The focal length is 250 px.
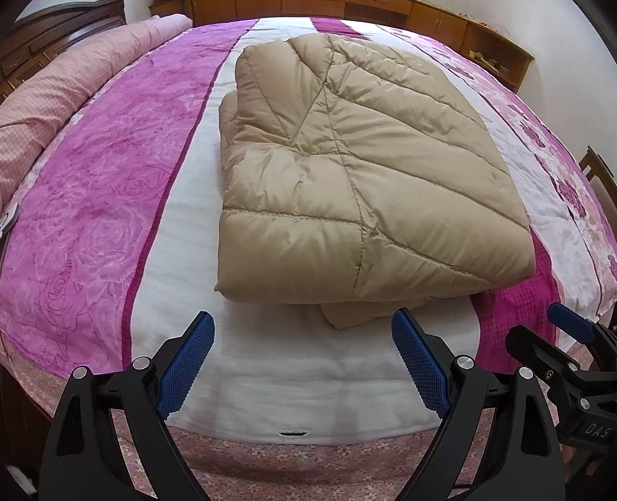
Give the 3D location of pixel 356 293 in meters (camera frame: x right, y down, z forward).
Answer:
(0.024, 0.021, 0.120)

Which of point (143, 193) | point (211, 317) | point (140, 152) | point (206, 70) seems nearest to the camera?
point (211, 317)

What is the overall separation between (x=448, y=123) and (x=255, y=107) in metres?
0.14

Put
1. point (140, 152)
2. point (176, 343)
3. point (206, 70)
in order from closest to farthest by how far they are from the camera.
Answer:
1. point (176, 343)
2. point (140, 152)
3. point (206, 70)

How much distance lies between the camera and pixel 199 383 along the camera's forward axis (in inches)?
5.88

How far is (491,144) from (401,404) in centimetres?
22.6

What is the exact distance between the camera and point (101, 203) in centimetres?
21.9

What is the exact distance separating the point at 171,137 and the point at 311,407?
1.207 feet

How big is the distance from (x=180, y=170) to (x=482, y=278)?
0.31 m

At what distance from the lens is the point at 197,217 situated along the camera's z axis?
21.6 centimetres

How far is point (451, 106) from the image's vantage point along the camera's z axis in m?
0.15

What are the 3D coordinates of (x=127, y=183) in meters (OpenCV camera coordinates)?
(-0.225, -0.084, 0.236)

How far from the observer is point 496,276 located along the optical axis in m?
0.12

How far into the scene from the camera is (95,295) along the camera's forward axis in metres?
0.16

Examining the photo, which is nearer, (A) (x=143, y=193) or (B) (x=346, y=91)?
(B) (x=346, y=91)

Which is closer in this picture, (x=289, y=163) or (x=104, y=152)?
(x=289, y=163)

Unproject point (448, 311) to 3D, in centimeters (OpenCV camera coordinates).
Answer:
(11.8, 5.1, 17.8)

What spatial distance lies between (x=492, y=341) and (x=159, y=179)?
0.39 m

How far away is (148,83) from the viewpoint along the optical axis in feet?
1.33

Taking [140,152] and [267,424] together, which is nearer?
[267,424]

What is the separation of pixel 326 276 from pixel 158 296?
0.14m

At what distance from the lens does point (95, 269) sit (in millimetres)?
173

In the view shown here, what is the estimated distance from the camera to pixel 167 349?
0.08 metres
